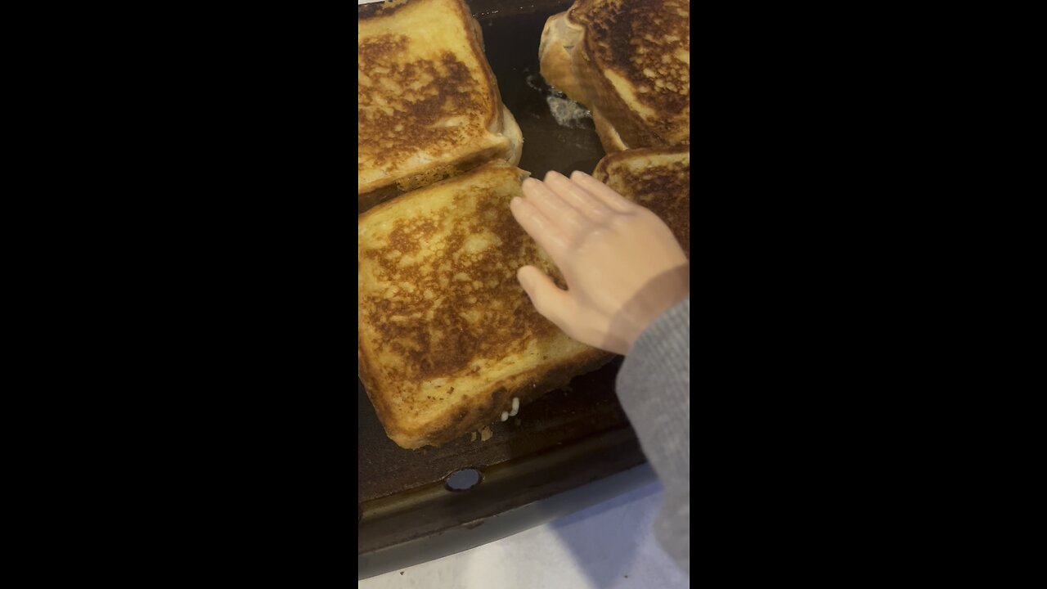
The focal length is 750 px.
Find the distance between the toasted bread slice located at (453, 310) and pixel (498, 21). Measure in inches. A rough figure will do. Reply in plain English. The direct distance between the toasted bread slice located at (453, 310) and pixel (498, 21) works out to 7 inches.
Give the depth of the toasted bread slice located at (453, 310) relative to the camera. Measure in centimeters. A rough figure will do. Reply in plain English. The range from the camera to the toasted bread slice located at (453, 310) is 34 centimeters.
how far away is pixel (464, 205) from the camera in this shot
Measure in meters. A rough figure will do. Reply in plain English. Relative to the camera, pixel (464, 205) sits at a depth of 0.35 meters.
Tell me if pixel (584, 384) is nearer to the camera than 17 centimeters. no
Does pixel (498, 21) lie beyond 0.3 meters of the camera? yes
